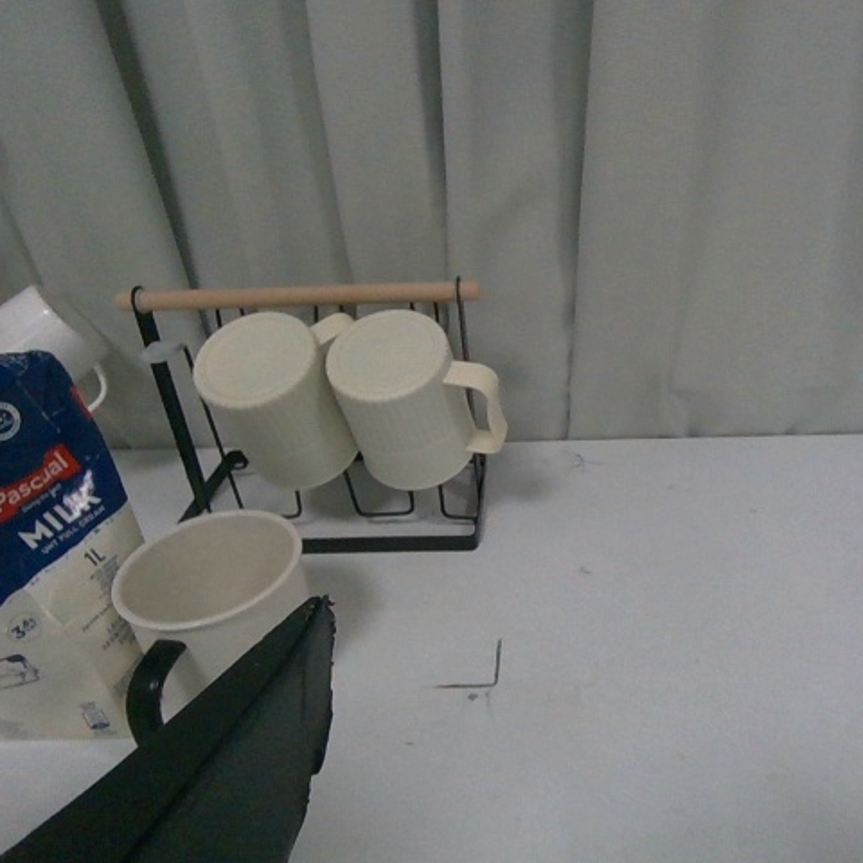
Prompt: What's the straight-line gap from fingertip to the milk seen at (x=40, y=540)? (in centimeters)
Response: 33.0cm in a straight line.

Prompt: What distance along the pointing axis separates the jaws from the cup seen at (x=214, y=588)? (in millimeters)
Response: Looks like 244mm.

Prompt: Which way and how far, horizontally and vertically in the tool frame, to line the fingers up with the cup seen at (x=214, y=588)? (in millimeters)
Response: It's 200mm left and 217mm down.

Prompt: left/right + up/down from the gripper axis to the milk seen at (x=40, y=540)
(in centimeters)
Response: It's 23.9cm left and 13.5cm down.

